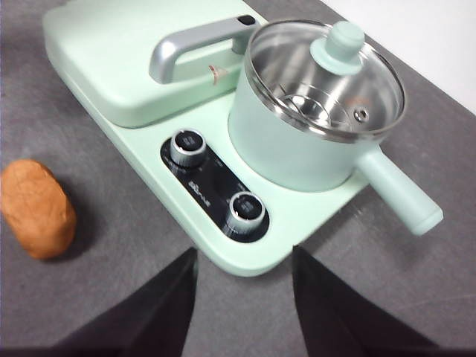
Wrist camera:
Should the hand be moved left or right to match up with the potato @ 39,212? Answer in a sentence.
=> Aligning the TCP with the potato @ 39,212 requires a shift to the left.
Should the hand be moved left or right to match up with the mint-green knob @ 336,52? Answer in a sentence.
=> Aligning the TCP with the mint-green knob @ 336,52 requires a shift to the right.
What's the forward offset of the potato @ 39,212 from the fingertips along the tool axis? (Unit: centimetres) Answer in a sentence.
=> The remaining forward travel before the fingers are even with the potato @ 39,212 is 14 centimetres.
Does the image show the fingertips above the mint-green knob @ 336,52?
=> No.
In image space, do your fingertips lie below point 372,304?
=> No.
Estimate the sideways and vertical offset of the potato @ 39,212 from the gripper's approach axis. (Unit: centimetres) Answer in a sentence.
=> Aligning the claw with the potato @ 39,212 in the end effector's frame takes 17 centimetres left and 5 centimetres down.
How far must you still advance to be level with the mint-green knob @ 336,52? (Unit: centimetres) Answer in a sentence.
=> Looking down the gripper's axis, the fingertips are behind the mint-green knob @ 336,52 by 21 centimetres.
